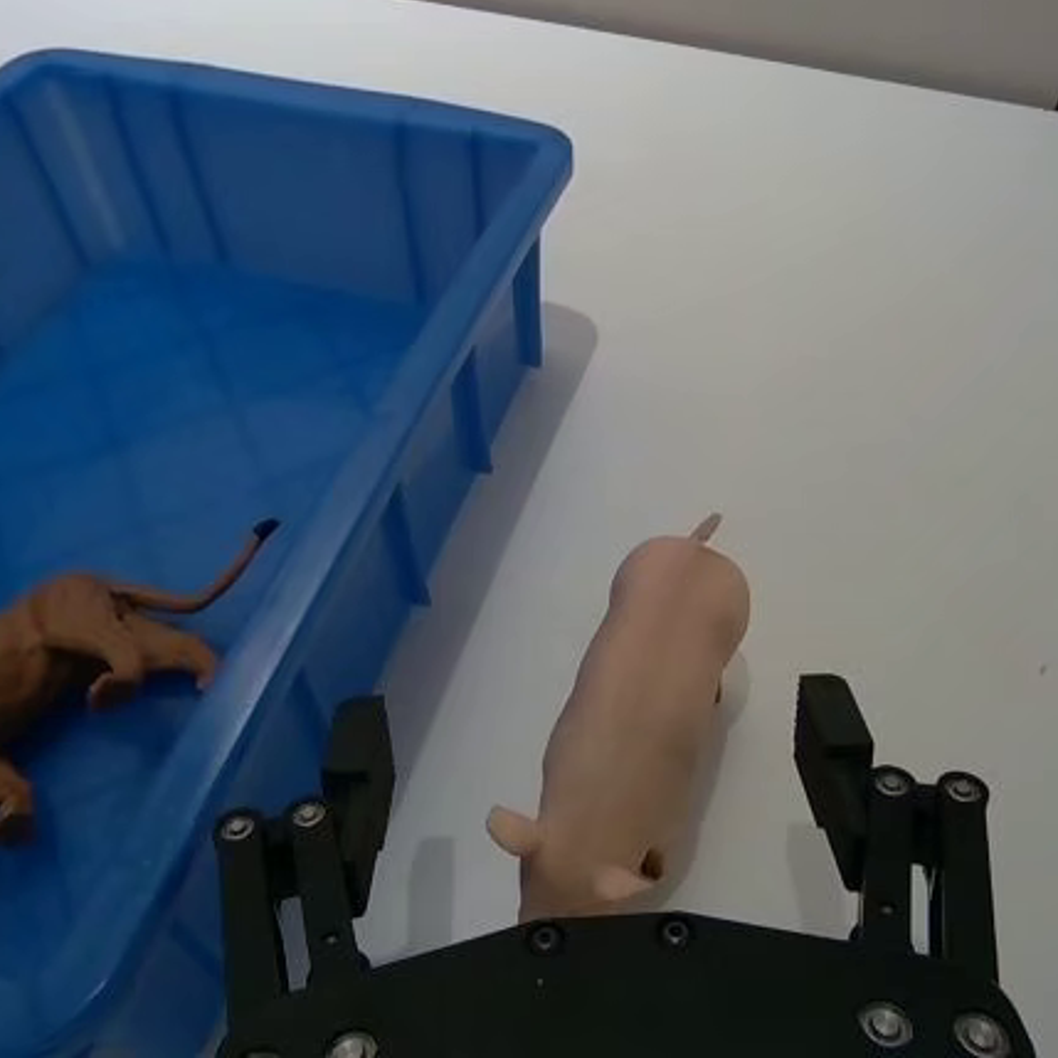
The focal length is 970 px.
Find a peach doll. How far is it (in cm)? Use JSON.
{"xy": [639, 713], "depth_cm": 18.1}
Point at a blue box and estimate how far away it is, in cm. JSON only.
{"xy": [509, 218], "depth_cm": 24.1}
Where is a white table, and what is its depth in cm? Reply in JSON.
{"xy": [1014, 368], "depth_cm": 30.8}
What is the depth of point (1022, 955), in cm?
19.5
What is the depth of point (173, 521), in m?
0.263
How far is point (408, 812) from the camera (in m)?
0.214
